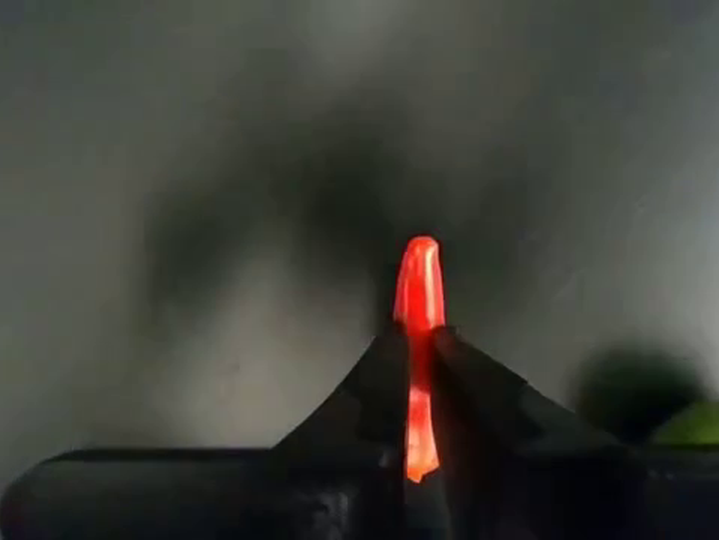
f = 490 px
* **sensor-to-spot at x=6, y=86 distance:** 12 cm
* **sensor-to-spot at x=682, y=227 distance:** 14 cm
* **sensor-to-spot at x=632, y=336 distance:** 15 cm
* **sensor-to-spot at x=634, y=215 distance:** 14 cm
